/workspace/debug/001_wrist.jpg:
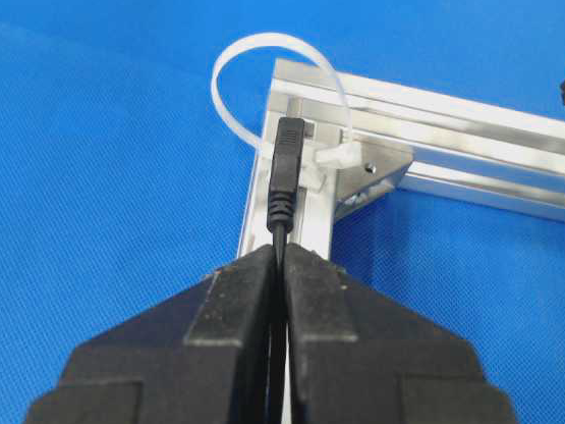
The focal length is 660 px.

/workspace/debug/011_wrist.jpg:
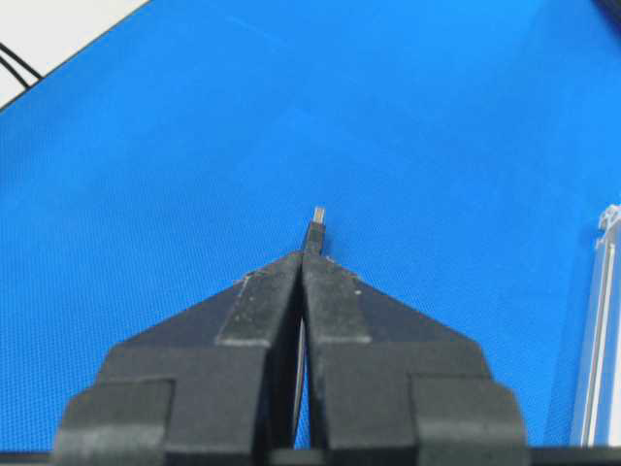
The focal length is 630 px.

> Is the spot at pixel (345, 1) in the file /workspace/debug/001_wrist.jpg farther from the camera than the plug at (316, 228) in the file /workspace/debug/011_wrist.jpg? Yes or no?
Yes.
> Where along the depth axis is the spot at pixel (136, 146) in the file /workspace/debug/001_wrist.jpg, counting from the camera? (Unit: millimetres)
About 260 mm.
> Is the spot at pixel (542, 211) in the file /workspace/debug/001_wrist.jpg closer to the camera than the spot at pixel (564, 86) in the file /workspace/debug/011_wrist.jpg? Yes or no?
Yes.
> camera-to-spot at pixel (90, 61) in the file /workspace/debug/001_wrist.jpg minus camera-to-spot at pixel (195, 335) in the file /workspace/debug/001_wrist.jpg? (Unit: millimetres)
About 182 mm.
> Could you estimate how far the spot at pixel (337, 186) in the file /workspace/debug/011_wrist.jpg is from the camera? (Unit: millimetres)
About 309 mm.
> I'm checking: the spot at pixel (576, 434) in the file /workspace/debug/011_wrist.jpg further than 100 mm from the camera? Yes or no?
Yes.
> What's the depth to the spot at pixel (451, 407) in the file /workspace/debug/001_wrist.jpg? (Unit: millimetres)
About 78 mm.
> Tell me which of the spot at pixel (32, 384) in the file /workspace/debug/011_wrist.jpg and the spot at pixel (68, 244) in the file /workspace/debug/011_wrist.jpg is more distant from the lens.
The spot at pixel (68, 244) in the file /workspace/debug/011_wrist.jpg.
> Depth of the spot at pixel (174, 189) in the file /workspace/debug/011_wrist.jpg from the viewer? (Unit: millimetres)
About 285 mm.
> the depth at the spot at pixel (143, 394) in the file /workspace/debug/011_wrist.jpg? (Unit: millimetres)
About 80 mm.
